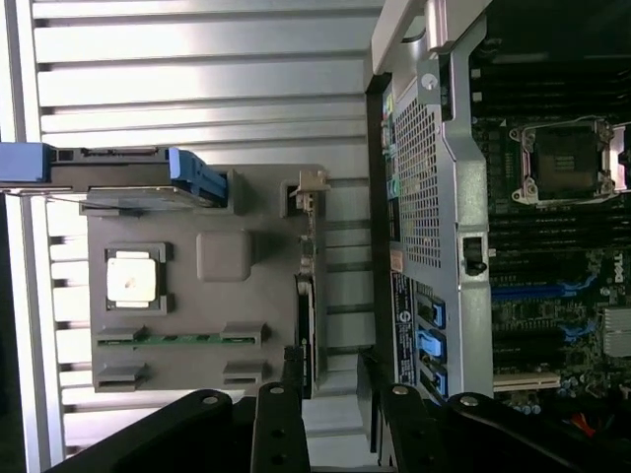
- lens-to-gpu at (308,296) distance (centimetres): 28.6
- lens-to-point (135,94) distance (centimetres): 35.7
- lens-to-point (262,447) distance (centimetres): 7.8
